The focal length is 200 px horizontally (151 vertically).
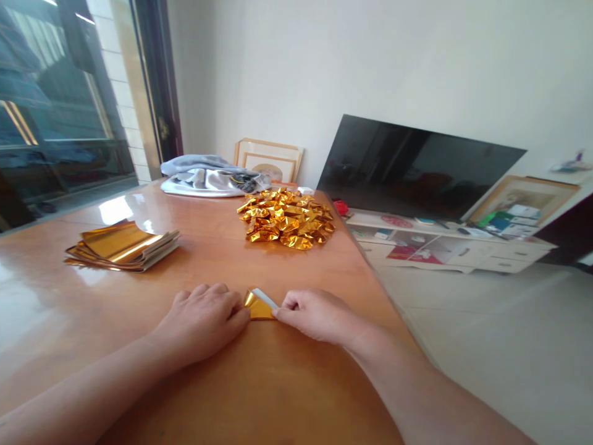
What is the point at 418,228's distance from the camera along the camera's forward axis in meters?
1.553

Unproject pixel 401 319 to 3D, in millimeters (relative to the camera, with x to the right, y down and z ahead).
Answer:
(193, 239, 361)

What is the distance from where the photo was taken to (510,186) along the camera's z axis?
177.8 centimetres

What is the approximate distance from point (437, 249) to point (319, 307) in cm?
198.3

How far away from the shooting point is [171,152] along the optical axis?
1.233 metres

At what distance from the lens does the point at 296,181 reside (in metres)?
1.569

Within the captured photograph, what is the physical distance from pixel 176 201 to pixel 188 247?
1.268 m

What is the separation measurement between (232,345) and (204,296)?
9.4cm

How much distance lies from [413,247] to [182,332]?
2.136 meters

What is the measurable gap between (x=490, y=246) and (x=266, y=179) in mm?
1996

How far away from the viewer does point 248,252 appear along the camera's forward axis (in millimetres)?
491

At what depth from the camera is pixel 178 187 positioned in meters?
0.789

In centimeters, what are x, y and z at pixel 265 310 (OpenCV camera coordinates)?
(-5.1, 19.2, 31.4)

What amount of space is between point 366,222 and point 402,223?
13.66 inches

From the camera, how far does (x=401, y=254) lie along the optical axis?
178.4 centimetres

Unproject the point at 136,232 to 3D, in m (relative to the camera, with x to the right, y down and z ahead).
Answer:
(-0.361, 0.031, 0.429)

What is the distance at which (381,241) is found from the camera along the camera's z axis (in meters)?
1.579

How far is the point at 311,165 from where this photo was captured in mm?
1455
